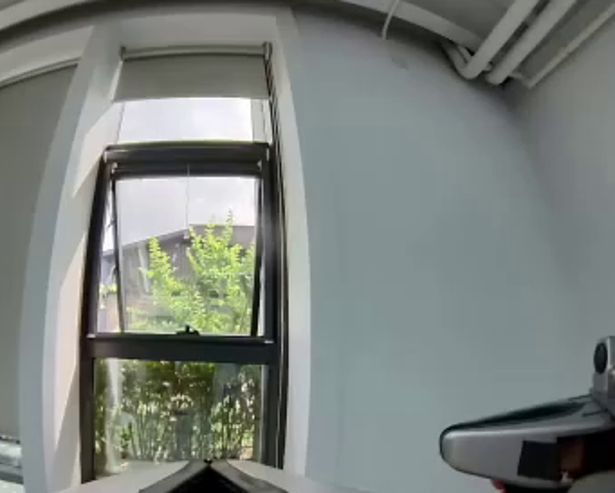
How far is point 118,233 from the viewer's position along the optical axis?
96.5cm

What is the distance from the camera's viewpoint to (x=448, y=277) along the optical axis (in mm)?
1002

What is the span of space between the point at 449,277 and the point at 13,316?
1592 mm

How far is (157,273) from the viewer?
0.965 metres

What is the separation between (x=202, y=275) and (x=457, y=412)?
1066mm

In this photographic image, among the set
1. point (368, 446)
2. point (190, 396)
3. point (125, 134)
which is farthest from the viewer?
point (125, 134)

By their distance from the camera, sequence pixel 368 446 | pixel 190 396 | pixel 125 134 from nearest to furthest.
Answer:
pixel 368 446 < pixel 190 396 < pixel 125 134

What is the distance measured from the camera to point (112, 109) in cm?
109.0

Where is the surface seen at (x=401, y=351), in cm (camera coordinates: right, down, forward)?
(30.3, 30.4, 83.7)

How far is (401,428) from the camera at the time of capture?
759 millimetres

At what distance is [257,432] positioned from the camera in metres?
0.925

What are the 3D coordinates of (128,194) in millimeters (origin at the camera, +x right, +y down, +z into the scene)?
(-738, -270, 1042)

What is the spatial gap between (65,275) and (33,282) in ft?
0.396

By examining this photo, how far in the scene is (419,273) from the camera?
954 millimetres

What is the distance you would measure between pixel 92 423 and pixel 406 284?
4.152ft

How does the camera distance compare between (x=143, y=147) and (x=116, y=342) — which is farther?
(x=143, y=147)

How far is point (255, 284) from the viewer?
107.0 centimetres

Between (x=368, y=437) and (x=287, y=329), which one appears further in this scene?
(x=287, y=329)

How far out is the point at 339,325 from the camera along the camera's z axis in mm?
783

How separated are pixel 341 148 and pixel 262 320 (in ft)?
2.207

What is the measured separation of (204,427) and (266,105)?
149.6cm

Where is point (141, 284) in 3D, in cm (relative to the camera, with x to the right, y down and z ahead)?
(-63.4, 12.2, 92.8)
